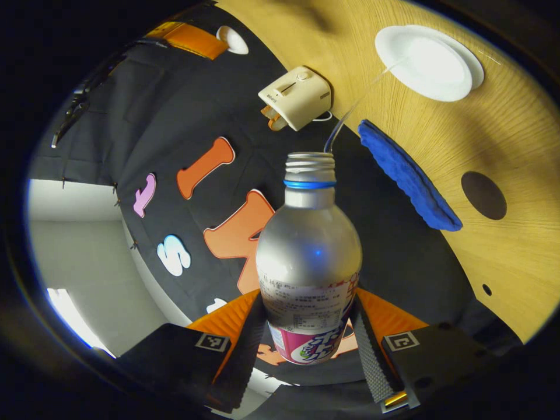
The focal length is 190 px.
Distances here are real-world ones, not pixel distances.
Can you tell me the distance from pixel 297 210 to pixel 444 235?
20.05 inches

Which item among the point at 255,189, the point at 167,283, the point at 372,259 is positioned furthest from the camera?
the point at 167,283

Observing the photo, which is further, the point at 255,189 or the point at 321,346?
the point at 255,189

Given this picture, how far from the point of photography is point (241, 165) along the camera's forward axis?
0.58 m

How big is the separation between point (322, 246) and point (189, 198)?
27.28 inches

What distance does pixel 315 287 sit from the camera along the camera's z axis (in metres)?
0.07

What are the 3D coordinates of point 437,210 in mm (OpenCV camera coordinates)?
(317, 1, 274)

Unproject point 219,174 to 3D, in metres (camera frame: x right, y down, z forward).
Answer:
(-0.216, -0.139, 0.613)

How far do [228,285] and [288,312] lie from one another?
59.5 centimetres

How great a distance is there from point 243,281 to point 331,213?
22.27 inches

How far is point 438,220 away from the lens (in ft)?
0.93

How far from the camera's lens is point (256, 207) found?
1.799ft

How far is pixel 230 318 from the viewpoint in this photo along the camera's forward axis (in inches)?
3.49

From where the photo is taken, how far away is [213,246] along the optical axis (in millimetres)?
614

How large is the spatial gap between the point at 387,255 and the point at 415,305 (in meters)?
0.20

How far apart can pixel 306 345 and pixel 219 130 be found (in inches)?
28.04

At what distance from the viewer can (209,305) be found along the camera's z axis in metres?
0.63

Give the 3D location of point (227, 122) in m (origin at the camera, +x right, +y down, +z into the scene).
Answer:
(-0.204, -0.363, 0.590)

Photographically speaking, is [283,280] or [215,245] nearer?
[283,280]

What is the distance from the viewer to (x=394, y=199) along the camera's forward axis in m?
0.42

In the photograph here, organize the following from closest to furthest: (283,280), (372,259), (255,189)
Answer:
(283,280), (372,259), (255,189)

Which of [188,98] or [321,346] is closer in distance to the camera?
[321,346]

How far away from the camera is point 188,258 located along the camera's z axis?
67.6 cm
